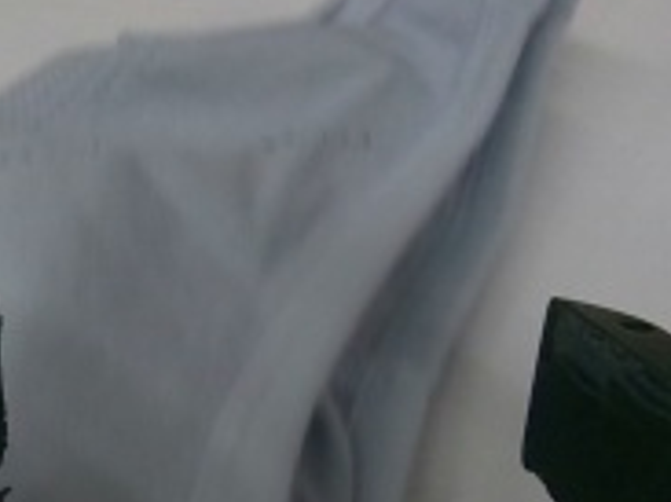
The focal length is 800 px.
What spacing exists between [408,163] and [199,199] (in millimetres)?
51

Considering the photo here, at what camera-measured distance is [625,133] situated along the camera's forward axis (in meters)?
0.224

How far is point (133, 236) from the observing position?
0.171m

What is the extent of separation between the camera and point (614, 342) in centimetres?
9.2

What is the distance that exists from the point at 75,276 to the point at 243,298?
1.43 inches

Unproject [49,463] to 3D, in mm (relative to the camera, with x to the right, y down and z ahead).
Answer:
(-53, 39, 139)

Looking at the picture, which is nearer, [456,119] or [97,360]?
[97,360]

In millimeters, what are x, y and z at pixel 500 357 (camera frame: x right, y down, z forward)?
(35, 24, 184)

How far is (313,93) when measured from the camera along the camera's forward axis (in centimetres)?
20.4

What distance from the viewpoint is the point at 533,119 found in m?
0.217

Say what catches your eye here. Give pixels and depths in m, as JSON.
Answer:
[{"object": "shirt", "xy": [218, 254], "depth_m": 0.175}]

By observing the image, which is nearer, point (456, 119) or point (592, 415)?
point (592, 415)

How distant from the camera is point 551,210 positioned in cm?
20.9

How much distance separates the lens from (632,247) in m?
0.203

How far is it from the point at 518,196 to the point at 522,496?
7.6 centimetres

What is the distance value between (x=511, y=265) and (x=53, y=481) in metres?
0.117

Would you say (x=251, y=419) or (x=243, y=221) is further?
(x=243, y=221)

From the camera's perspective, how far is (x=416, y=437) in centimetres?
16.8
